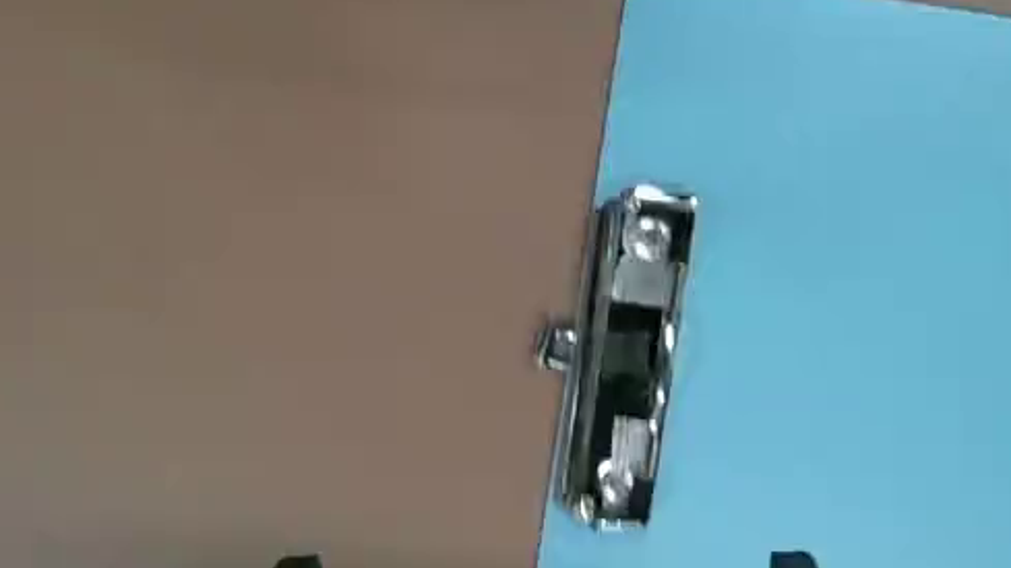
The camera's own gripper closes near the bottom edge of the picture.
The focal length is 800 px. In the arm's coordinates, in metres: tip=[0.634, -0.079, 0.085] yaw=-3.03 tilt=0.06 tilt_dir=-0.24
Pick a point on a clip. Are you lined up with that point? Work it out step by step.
Clip: at (625, 356)
Going straight down, the gripper lands at: (583, 451)
Offset right in the image: about 0.012 m
Offset up in the image: about 0.028 m
Image right, in the arm's axes = (cos(yaw), sin(yaw)) = (cos(-3.03), sin(-3.03)) = (-0.994, -0.111)
Image up, in the arm's axes = (-sin(yaw), cos(yaw)) = (0.111, -0.994)
Move = offset right * image right + offset up * image up = 0.012 * (-0.994, -0.111) + 0.028 * (0.111, -0.994) = (-0.009, -0.029) m
New position = tip + move = (0.634, -0.079) + (-0.009, -0.029) = (0.625, -0.108) m
Distance to move = sqrt((-0.009)^2 + (-0.029)^2) = 0.030 m
Lined up (within 0.02 m)? 0.030 >= 0.02, so no
